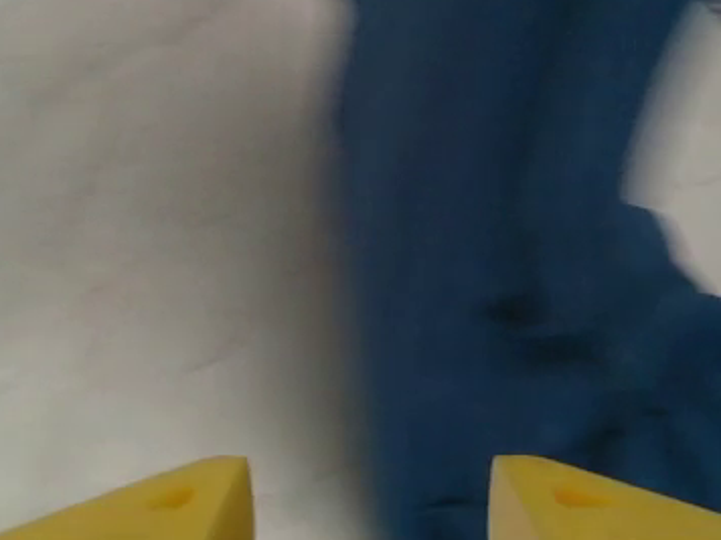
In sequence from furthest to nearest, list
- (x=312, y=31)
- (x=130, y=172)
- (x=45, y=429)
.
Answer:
(x=312, y=31) → (x=130, y=172) → (x=45, y=429)

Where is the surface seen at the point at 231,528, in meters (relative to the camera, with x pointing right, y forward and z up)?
(-0.013, 0.085, -0.027)

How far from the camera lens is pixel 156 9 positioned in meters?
0.347

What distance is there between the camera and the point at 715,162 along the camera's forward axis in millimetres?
484

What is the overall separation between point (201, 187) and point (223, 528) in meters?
0.257

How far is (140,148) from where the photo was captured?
0.320 metres

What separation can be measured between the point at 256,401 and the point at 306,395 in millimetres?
21

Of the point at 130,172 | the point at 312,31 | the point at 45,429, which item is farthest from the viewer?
the point at 312,31

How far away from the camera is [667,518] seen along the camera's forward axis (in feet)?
0.247

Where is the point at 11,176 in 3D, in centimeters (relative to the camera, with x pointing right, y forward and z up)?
(-13.0, 29.3, 3.5)

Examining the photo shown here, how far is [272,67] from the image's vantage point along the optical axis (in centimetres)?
36.3

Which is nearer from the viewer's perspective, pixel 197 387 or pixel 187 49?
pixel 197 387

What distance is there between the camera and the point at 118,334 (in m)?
0.290

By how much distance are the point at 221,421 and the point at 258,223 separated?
83 millimetres

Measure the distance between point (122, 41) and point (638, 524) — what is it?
0.313m

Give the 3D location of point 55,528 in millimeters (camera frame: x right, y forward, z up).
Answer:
(-28, 75, -24)

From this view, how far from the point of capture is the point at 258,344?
312mm

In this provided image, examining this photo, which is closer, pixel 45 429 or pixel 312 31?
pixel 45 429

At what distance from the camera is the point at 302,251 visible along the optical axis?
1.099 feet

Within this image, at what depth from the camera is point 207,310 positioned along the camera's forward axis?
0.308 meters

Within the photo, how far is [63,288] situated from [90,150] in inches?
2.28

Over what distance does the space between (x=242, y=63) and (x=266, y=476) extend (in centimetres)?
18.0
